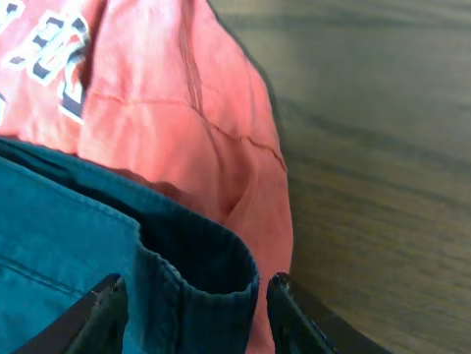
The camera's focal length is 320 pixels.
Q1. What's the approach-axis offset to the blue garment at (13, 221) from the fingertips? In inches, please. Answer in JSON.
A1. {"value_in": 1.7}

Q2. Tell me which way, left or right, the TCP should go for the red T-shirt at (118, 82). Answer in JSON.
A2. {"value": "left"}

Q3. Camera view: the blue garment left or right of the gripper? Answer in JSON.
A3. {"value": "left"}

Q4. How far does the TCP still need to travel forward to reach the level of the red T-shirt? In inches, please. Answer in JSON.
A4. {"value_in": 3.0}

